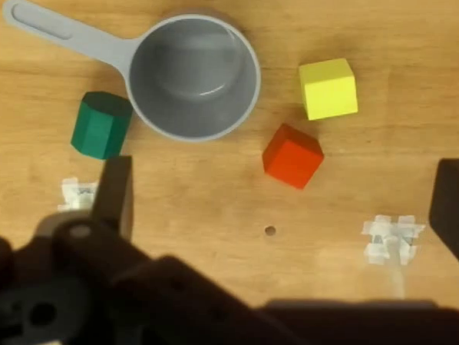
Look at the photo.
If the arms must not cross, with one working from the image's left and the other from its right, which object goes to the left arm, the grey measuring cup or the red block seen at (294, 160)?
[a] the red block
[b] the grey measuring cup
b
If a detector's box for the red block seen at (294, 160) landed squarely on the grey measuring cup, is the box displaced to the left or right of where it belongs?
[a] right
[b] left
b
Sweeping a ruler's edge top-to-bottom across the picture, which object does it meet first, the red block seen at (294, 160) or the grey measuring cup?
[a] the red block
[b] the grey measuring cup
b
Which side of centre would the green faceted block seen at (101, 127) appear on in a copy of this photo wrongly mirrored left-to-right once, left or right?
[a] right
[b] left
a
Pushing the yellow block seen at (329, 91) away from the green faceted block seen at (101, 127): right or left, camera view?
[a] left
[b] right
b
